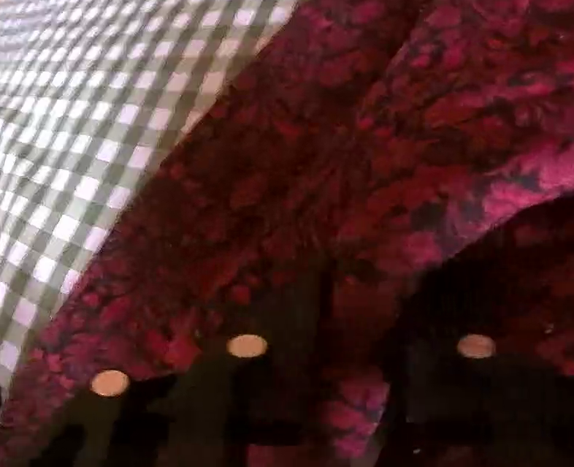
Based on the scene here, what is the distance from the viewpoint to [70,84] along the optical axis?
341 millimetres

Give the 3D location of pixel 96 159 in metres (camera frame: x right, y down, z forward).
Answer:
(-0.132, -0.045, 0.287)

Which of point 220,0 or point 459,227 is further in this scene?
point 220,0

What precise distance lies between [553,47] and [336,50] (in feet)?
0.402

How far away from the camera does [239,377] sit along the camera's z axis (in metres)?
0.081

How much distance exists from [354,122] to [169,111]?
0.153 meters

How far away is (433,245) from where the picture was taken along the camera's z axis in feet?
0.403

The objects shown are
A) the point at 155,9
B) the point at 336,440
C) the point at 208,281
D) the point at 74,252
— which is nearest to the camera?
the point at 336,440

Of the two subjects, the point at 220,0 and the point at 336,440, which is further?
the point at 220,0

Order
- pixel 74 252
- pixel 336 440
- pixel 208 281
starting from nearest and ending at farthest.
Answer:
pixel 336 440, pixel 208 281, pixel 74 252

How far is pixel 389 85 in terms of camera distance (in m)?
0.166

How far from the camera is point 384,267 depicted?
0.125 m

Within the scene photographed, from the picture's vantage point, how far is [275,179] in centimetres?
20.7

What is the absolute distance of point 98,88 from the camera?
1.053 feet

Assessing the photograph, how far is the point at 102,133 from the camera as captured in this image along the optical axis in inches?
11.62

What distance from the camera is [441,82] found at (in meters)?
0.149

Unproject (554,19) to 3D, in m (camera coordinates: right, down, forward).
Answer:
(0.100, -0.078, 0.133)

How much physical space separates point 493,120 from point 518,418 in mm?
96

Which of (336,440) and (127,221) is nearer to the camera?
(336,440)

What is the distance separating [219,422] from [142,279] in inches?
5.86

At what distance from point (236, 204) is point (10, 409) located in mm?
152

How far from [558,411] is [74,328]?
204 millimetres

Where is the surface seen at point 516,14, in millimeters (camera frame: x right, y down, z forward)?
(89, -84, 144)
